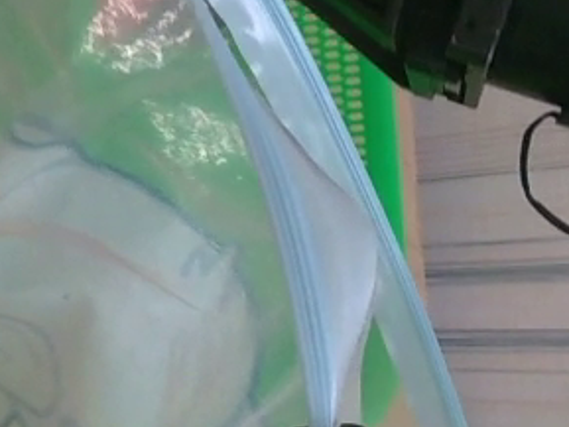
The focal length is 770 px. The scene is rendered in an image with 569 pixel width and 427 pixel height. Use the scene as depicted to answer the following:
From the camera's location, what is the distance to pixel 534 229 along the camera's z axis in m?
0.795

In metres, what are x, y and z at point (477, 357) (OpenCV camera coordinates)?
(0.210, 0.156, 0.828)

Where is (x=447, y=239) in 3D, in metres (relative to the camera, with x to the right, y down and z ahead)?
(0.180, 0.028, 0.841)

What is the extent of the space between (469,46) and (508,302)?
634mm

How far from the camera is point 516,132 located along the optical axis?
80.1 centimetres

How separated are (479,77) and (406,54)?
0.024 m

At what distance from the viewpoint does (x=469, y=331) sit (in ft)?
2.731

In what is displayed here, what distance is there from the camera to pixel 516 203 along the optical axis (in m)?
0.803

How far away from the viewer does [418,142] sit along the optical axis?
85.5 centimetres

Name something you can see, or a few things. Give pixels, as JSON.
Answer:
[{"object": "pale blue zipper", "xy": [266, 134]}]

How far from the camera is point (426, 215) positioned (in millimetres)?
852

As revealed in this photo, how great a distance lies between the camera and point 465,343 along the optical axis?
2.737ft

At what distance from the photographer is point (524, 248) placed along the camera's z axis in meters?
0.801
